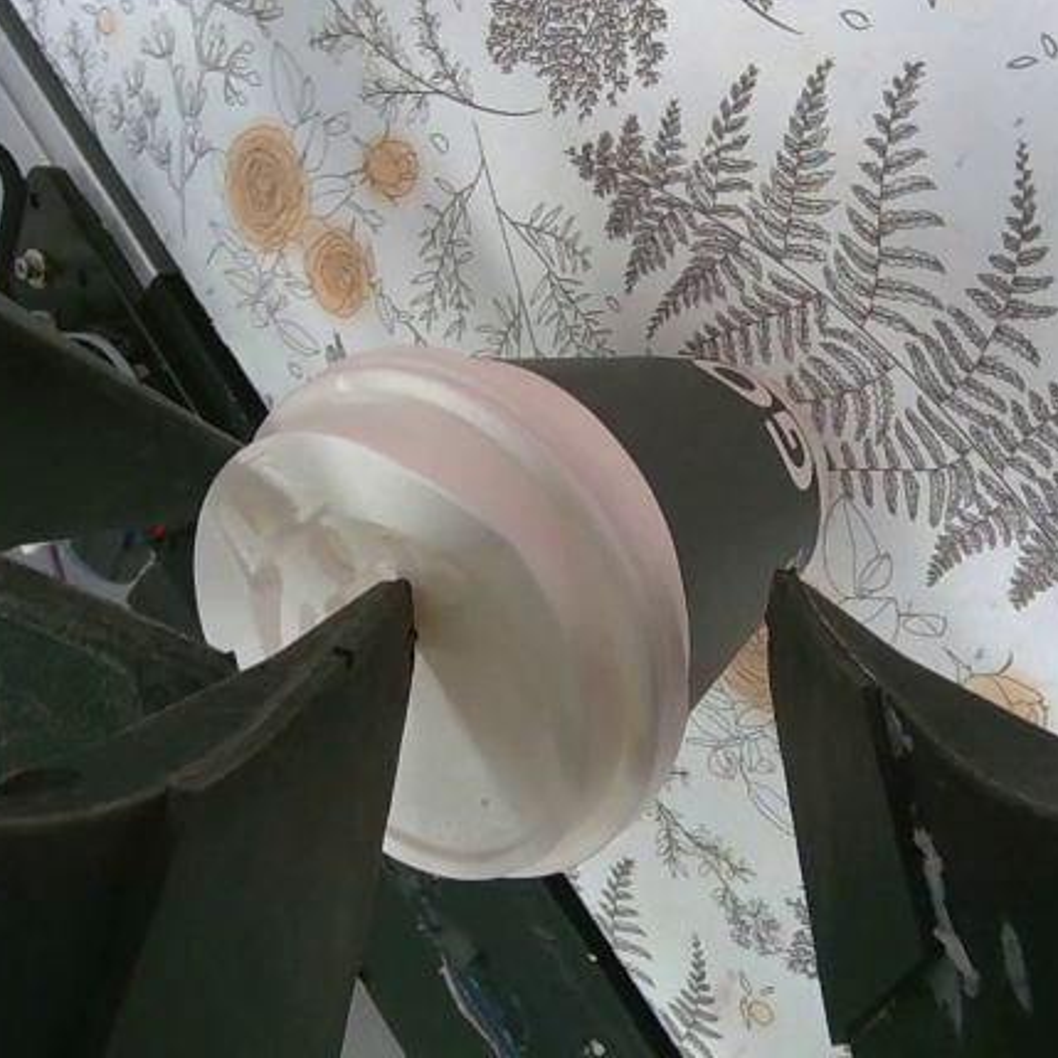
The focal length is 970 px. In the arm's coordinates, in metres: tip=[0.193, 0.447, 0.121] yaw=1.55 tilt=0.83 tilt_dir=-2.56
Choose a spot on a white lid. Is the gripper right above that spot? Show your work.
White lid: pixel (442, 472)
Where the gripper would land: (591, 601)
Offset right in the image ≈ -0.010 m
Offset up in the image ≈ 0.023 m
Image right, in the arm's axes = (cos(yaw), sin(yaw)) = (cos(1.55), sin(1.55)) = (0.021, 1.000)
Image up, in the arm's axes = (-sin(yaw), cos(yaw)) = (-1.000, 0.021)
Move = offset right * image right + offset up * image up = -0.010 * (0.021, 1.000) + 0.023 * (-1.000, 0.021) = (-0.023, -0.010) m
New position = tip + move = (0.193, 0.447) + (-0.023, -0.010) = (0.170, 0.437) m
Length of the move = sqrt((-0.023)^2 + (-0.010)^2) = 0.025 m
Lined up (within 0.02 m)? 0.025 >= 0.02, so no
